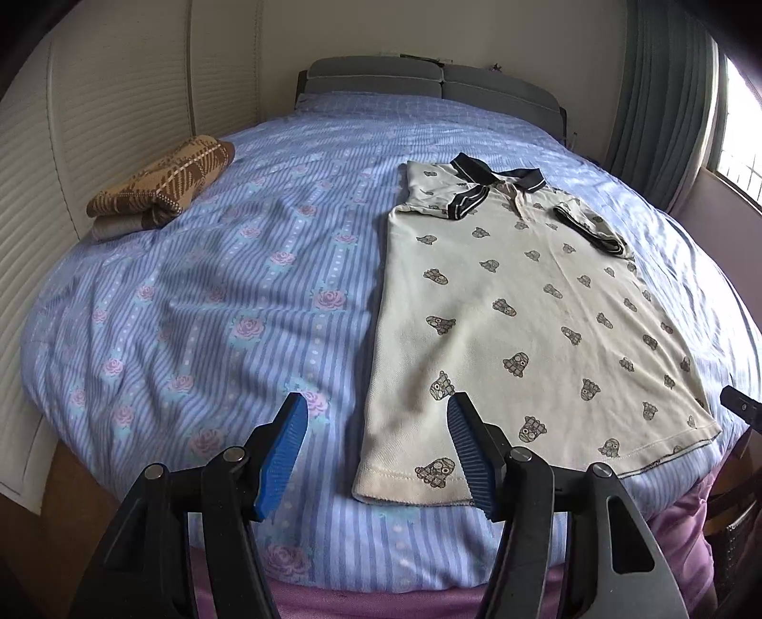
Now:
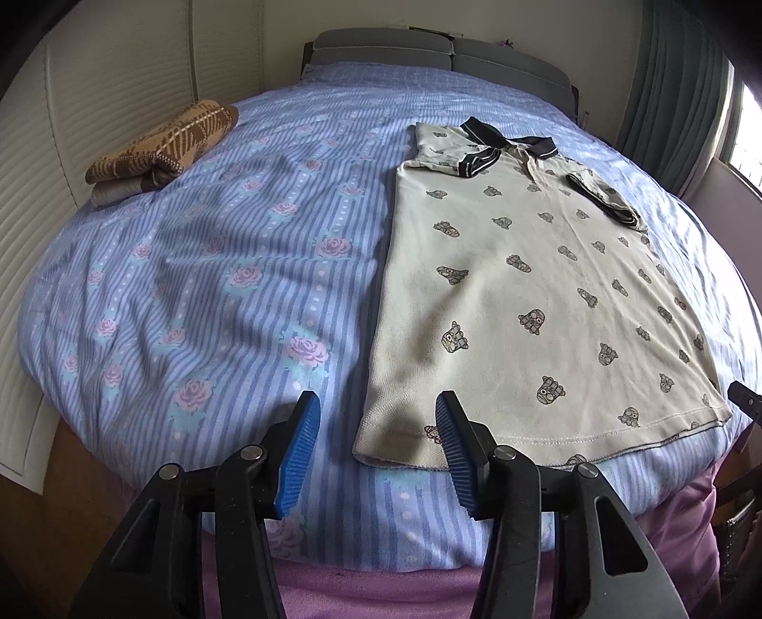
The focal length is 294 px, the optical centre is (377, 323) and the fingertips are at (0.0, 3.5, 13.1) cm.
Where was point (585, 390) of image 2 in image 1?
[566, 426]
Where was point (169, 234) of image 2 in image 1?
[171, 278]
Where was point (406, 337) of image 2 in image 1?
[397, 387]
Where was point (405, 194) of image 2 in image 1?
[396, 242]
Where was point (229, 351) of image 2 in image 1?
[237, 400]
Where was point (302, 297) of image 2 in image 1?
[302, 350]
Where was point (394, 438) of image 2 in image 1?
[388, 480]
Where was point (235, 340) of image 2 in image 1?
[241, 390]
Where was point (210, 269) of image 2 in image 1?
[214, 318]
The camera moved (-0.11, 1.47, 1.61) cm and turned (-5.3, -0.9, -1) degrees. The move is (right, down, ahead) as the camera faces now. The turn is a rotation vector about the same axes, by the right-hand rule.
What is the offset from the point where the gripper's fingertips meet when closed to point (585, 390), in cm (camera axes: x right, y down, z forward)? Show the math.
Same point in image 1: (566, 426)
Lens distortion: too large to triangulate
Depth ≈ 14.4 cm
Right of the camera ≈ 12.8 cm
Down from the camera ≈ 4.1 cm
Offset = (right, down, depth) − fingertips = (12.8, 4.1, 14.4) − (0.0, 3.5, 13.1) = (12.8, 0.6, 1.3) cm
Would the fingertips close on that exact spot? no
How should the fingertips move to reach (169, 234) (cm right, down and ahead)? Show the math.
Same point in image 1: (171, 278)
Lens distortion: too large to triangulate
Depth ≈ 22.5 cm
Right of the camera ≈ -20.4 cm
Down from the camera ≈ -8.7 cm
Offset = (right, down, depth) − fingertips = (-20.4, -8.7, 22.5) − (0.0, 3.5, 13.1) = (-20.4, -12.2, 9.4) cm
Would the fingertips close on that exact spot? no
